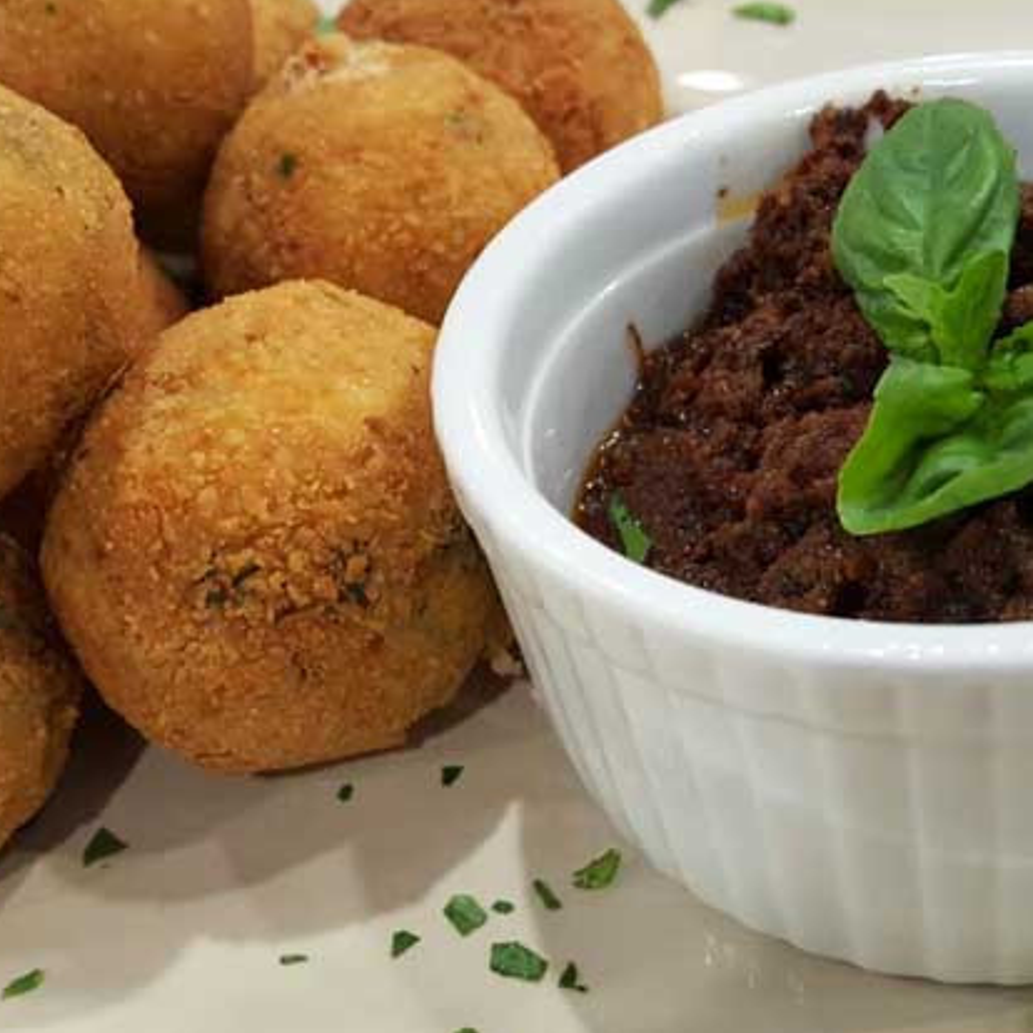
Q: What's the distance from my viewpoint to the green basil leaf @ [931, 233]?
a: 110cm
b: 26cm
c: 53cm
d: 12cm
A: b
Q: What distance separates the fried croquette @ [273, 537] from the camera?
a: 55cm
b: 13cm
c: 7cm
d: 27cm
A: d
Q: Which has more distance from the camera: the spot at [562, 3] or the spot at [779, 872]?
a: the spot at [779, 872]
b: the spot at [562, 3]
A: b
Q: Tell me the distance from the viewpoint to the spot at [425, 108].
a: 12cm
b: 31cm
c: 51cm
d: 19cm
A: b
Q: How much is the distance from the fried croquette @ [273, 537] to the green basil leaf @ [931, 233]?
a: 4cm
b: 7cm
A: b
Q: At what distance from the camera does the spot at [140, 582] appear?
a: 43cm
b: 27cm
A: b
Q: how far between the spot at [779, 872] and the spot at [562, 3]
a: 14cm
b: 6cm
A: a
